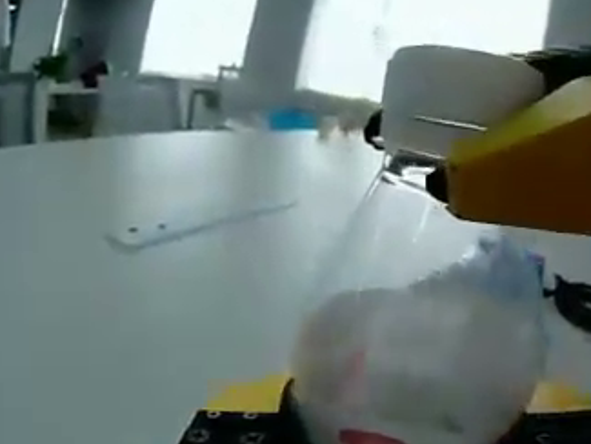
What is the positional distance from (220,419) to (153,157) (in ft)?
2.371

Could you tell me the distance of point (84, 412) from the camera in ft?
0.563

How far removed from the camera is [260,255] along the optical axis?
1.286 feet

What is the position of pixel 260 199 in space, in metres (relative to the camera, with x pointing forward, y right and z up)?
(0.574, -0.052, 0.033)

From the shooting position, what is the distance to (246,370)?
0.757 feet

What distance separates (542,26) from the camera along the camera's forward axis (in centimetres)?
183.4

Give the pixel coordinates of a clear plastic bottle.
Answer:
(408, 404)

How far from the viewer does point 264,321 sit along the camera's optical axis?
28.4 centimetres

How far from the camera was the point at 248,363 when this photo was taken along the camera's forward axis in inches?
9.33

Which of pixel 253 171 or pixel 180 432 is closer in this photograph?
pixel 180 432

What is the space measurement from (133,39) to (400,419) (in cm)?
492.9

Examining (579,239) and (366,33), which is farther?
(366,33)

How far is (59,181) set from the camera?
1.700ft

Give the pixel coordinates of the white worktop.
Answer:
[8,312]

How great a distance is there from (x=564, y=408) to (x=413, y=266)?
5.9 centimetres

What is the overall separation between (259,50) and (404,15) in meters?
1.256

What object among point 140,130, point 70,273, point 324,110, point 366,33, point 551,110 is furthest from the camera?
point 324,110

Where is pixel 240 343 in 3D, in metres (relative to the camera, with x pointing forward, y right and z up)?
(0.257, -0.040, -0.082)

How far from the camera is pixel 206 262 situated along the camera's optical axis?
36.0 cm
